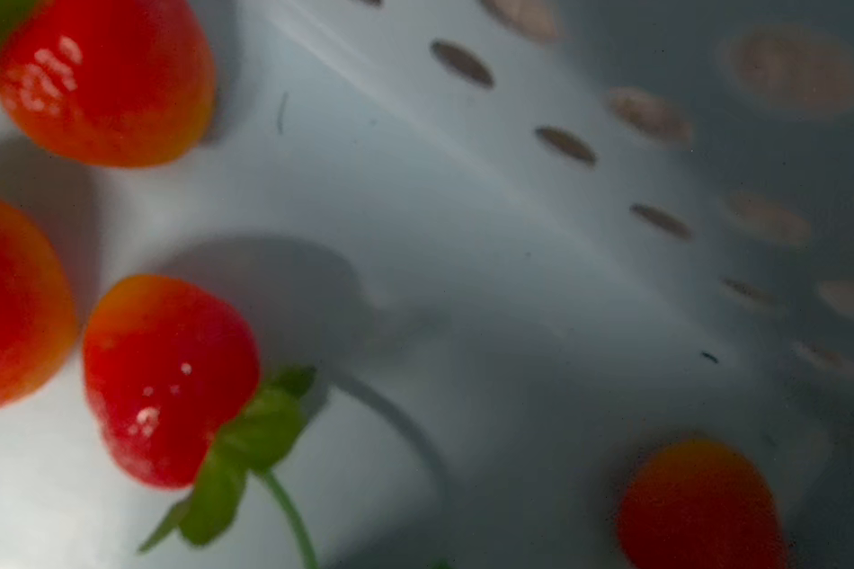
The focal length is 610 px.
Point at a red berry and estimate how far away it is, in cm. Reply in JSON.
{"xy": [171, 351], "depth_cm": 7.4}
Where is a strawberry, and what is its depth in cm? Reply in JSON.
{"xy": [698, 524], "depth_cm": 8.9}
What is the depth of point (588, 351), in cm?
9.3
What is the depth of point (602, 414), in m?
0.094
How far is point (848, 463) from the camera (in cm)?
9.7
